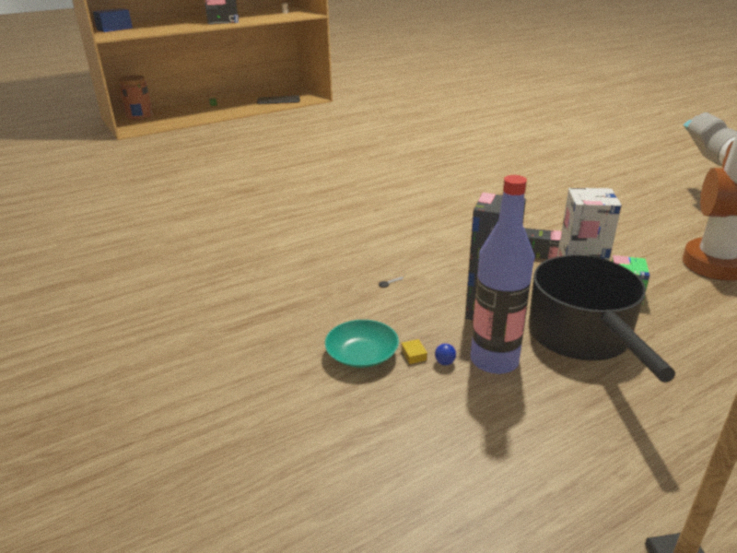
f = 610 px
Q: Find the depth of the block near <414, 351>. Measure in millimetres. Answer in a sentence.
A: The z-distance from the camera to the block near <414, 351> is 956 millimetres.
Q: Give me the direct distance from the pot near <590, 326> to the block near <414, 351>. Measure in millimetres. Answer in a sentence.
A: As the crow flies, the pot near <590, 326> to the block near <414, 351> is 269 millimetres.
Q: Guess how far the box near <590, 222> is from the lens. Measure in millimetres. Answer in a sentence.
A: In camera coordinates, the box near <590, 222> has a depth of 1031 millimetres.
